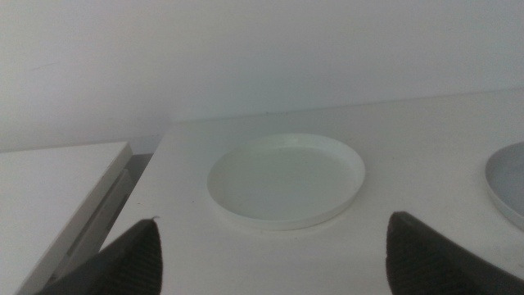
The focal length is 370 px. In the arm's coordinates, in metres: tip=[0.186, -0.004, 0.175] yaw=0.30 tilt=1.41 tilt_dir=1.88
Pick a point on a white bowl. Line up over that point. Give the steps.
White bowl: at (286, 180)
Spot straight below the gripper: below the picture
Error right in the picture: about 0.013 m
Error up in the picture: about 0.279 m
Picture right, in the arm's axes = (cos(yaw), sin(yaw)) = (cos(0.30), sin(0.30)) = (0.955, 0.296)
Picture up, in the arm's axes = (-sin(yaw), cos(yaw)) = (-0.296, 0.955)
Move = error right * picture right + error up * picture up = 0.013 * (0.955, 0.296) + 0.279 * (-0.296, 0.955) = (-0.070, 0.270) m
Goal = tip + move = (0.186, -0.004) + (-0.070, 0.270) = (0.116, 0.266) m
Length of the move = sqrt((-0.070)^2 + 0.270^2) = 0.279 m
Lined up to begin with (within 0.02 m)? 0.279 >= 0.02, so no
